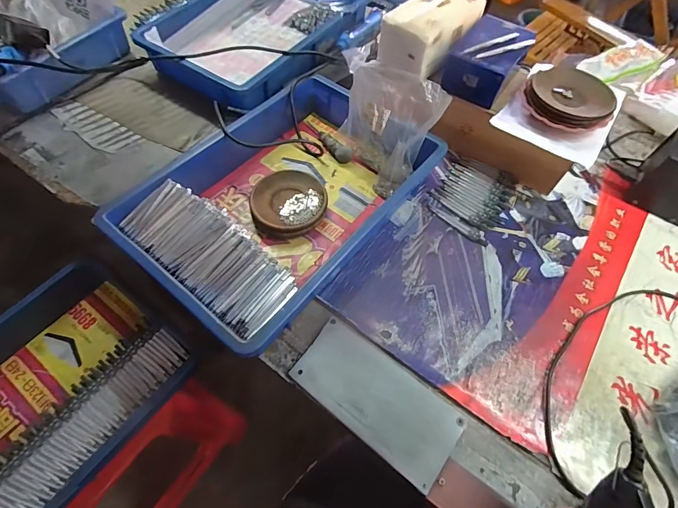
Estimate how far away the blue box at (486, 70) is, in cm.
59.1
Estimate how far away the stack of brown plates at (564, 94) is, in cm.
55.8
